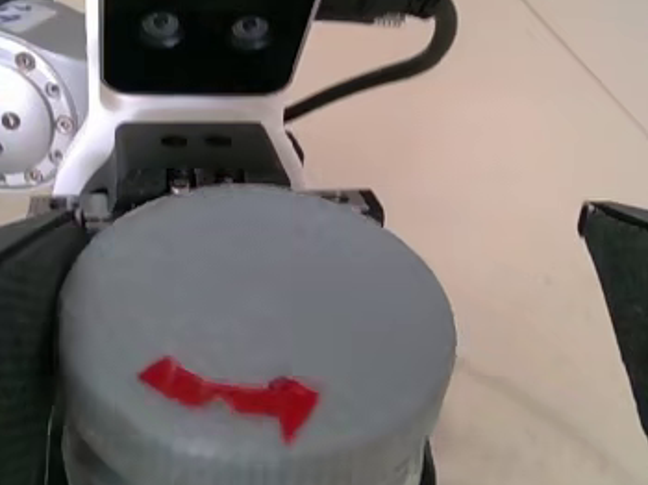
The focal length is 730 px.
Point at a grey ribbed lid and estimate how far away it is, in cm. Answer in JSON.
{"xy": [254, 365], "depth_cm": 7.6}
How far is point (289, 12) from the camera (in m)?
0.14
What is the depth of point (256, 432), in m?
0.07
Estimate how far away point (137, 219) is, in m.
0.10
